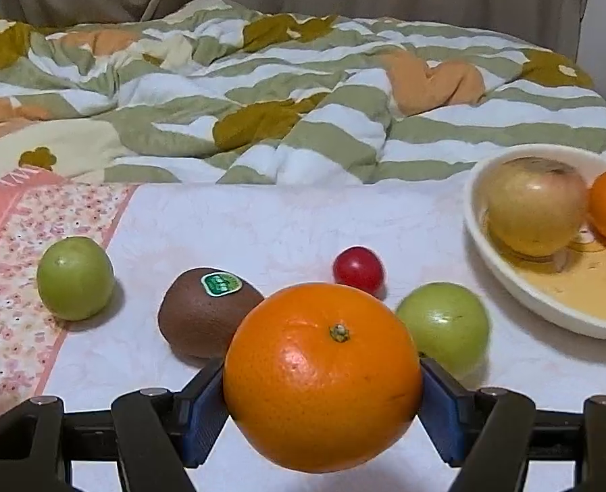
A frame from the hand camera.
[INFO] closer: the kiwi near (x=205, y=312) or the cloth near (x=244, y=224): kiwi
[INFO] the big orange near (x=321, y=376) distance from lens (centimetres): 11
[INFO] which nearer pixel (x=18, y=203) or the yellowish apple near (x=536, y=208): yellowish apple near (x=536, y=208)
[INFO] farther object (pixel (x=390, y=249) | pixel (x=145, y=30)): pixel (x=145, y=30)
